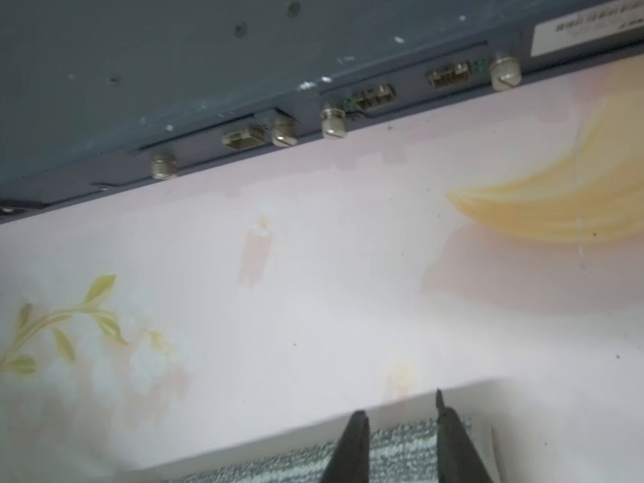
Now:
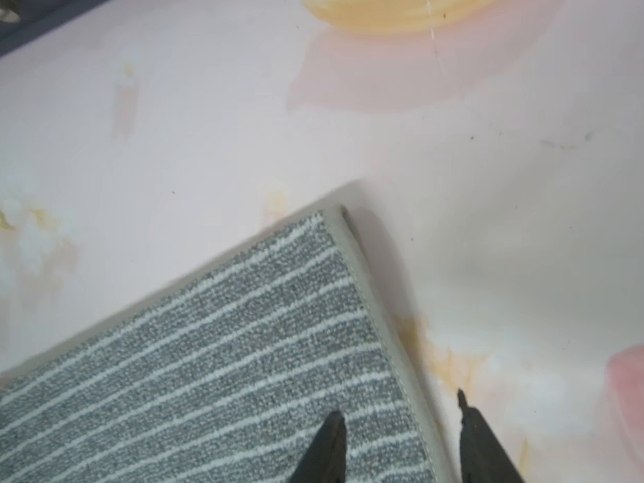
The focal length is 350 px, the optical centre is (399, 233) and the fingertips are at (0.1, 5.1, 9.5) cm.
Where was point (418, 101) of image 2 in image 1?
[562, 310]
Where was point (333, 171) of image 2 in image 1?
[465, 361]
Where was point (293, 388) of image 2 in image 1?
out of view
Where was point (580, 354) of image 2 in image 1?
out of view
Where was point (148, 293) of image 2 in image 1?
[257, 436]
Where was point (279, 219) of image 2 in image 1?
[403, 397]
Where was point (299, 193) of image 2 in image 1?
[428, 375]
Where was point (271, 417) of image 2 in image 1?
out of view
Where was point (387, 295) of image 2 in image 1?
out of view
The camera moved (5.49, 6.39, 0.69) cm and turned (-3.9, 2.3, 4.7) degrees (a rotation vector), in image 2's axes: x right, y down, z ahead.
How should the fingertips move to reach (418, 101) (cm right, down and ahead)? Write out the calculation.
Same point in image 1: (562, 310)
Lens distortion: small, but non-square pixels can throw off triangulation
Depth ≈ 14.1 cm
Right of the camera ≈ 0.8 cm
Down from the camera ≈ -5.0 cm
From the fingertips = (right, down, depth) - fingertips = (0.8, -5.0, 14.1) - (0.1, 5.1, 9.5) = (0.7, -10.1, 4.6) cm
Would closing now pinch that exact spot? no
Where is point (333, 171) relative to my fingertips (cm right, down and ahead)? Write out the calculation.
Same point in image 1: (465, 361)
Lens distortion: small, but non-square pixels can throw off triangulation
Depth ≈ 15.1 cm
Right of the camera ≈ -2.9 cm
Down from the camera ≈ -2.5 cm
From the fingertips = (right, down, depth) - fingertips = (-2.9, -2.5, 15.1) - (0.1, 5.1, 9.5) = (-3.0, -7.6, 5.6) cm
Would closing now pinch that exact spot? no
